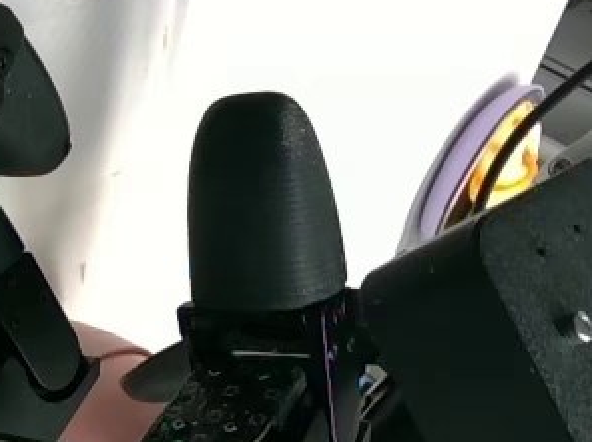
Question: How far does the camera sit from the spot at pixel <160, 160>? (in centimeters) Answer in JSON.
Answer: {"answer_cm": 38.5}

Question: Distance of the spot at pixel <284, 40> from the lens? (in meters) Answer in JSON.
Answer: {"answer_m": 0.428}

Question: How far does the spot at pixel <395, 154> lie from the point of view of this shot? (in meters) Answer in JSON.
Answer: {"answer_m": 0.663}

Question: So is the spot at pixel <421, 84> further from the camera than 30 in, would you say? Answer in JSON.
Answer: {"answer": false}

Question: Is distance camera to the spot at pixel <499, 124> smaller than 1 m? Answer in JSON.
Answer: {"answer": true}

